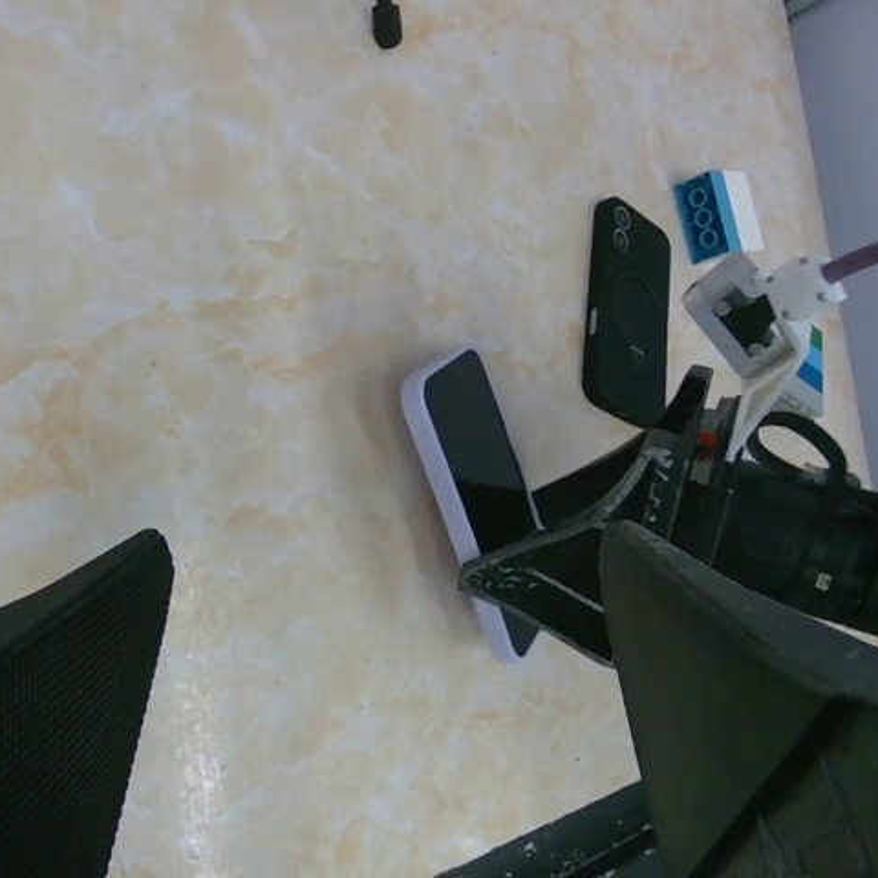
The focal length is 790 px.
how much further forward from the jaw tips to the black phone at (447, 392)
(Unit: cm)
roughly 17.6 cm
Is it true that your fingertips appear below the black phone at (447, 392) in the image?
yes
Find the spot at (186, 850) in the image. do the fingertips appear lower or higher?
higher
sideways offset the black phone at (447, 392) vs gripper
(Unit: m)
0.027 m to the right
